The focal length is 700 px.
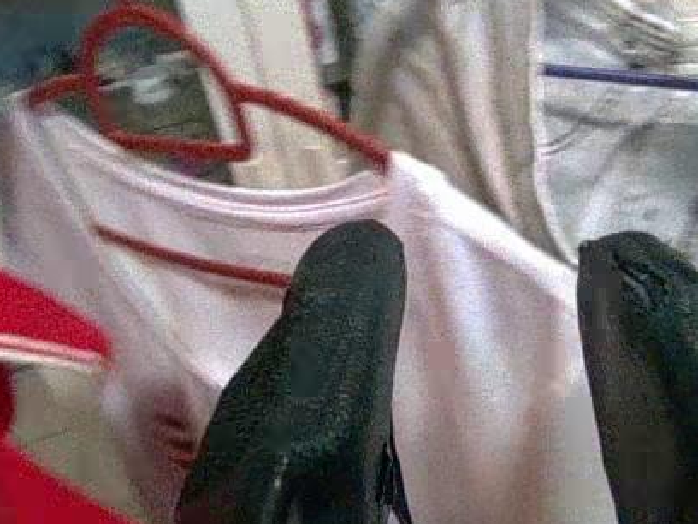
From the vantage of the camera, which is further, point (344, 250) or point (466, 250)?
point (466, 250)

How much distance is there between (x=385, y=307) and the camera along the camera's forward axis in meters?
0.082

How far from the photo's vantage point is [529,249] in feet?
0.778

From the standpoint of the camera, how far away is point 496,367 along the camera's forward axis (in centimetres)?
25.7

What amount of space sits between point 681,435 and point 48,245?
353mm

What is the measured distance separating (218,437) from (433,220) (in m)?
0.179

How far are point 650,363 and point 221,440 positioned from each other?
43mm

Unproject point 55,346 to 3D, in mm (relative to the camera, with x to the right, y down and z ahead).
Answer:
(-86, 25, 221)

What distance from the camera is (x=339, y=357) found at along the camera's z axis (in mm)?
71

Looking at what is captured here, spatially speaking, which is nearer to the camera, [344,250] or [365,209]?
[344,250]

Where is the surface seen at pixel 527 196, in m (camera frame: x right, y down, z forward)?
(0.071, -0.026, 0.271)

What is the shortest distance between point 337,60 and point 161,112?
22.9 centimetres

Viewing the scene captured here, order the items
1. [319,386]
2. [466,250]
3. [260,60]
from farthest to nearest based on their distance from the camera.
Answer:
[260,60] → [466,250] → [319,386]

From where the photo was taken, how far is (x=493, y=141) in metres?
0.294

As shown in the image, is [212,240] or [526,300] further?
[212,240]

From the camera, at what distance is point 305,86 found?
0.827 metres

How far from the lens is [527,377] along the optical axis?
0.255 m

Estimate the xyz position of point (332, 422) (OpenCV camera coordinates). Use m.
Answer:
(-0.001, 0.014, 0.065)

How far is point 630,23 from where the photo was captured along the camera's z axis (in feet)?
1.187

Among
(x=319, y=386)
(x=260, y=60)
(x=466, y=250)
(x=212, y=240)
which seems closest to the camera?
(x=319, y=386)

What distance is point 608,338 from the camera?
0.283 feet

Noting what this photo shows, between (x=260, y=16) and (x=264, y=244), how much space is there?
0.538 metres

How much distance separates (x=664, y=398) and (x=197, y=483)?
0.045m
